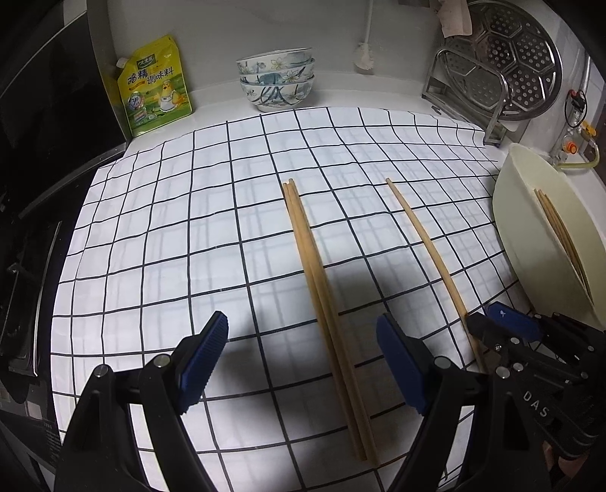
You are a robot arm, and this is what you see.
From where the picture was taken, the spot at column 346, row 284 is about 17 cm away.
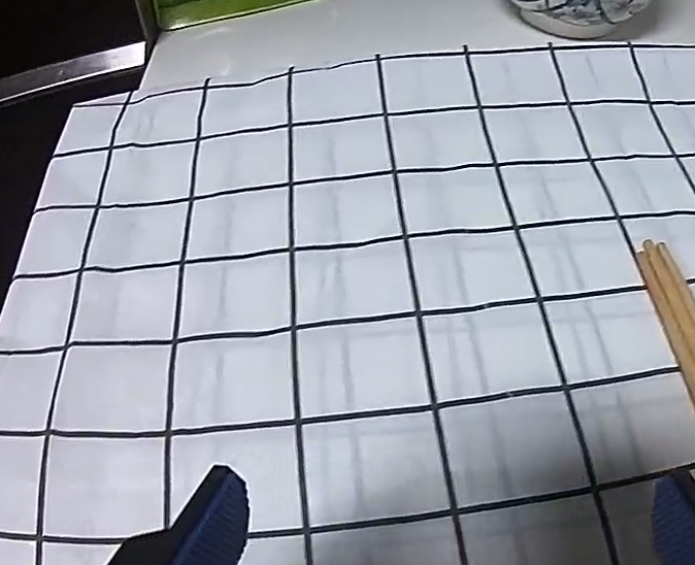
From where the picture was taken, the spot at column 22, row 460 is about 20 cm away.
